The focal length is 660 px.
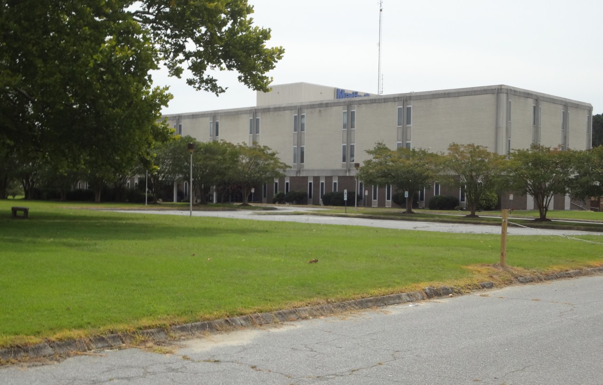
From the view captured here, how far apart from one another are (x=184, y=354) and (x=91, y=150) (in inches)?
678

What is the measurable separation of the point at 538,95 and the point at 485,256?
5327 cm

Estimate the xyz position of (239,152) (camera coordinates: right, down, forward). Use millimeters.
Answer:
(-6018, -3890, 63312)

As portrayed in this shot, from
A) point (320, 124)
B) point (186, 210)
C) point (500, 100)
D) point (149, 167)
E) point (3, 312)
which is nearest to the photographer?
point (3, 312)

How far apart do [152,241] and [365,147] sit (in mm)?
54786

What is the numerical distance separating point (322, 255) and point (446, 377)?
30.5 feet

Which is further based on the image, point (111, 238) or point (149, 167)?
point (149, 167)

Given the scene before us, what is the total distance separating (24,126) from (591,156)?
106ft

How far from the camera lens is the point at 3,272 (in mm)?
11383

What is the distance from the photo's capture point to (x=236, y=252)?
1628 cm

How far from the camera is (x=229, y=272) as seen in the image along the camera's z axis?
42.4ft

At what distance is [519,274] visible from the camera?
15.9 m

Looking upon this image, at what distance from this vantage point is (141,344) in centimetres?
836

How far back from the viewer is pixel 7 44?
20.8 metres

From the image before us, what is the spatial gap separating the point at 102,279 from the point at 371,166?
4318 cm

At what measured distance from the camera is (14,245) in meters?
15.4

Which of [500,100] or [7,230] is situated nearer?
[7,230]

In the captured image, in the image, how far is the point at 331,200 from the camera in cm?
7131

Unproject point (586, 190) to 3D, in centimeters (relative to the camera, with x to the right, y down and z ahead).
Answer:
(1698, -14, 3919)

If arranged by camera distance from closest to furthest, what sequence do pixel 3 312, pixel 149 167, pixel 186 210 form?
pixel 3 312 < pixel 149 167 < pixel 186 210

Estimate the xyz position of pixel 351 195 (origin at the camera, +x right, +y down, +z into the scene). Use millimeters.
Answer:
(5495, 313, 72062)

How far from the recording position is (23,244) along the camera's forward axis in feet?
51.8

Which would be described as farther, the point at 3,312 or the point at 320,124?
the point at 320,124
